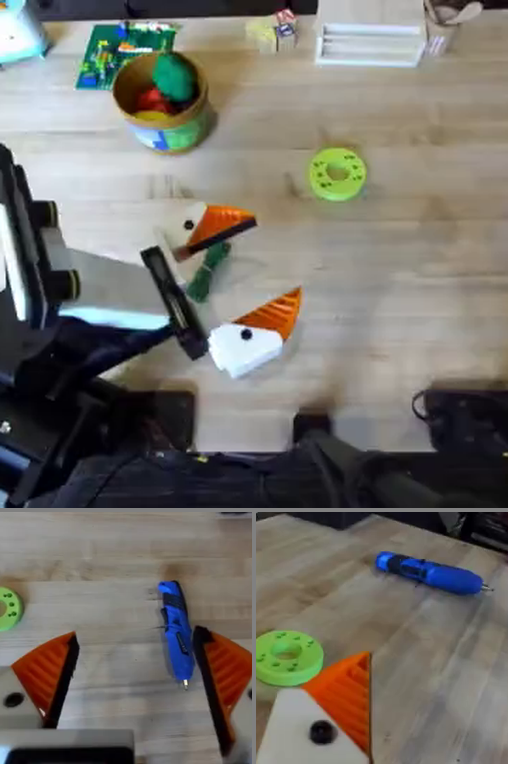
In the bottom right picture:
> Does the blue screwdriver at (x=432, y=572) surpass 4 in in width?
No
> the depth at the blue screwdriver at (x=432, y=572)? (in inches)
~26 in
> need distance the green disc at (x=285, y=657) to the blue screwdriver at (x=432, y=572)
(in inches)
~14 in
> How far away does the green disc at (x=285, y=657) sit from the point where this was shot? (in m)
~0.44 m
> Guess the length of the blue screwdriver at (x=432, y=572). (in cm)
~25 cm
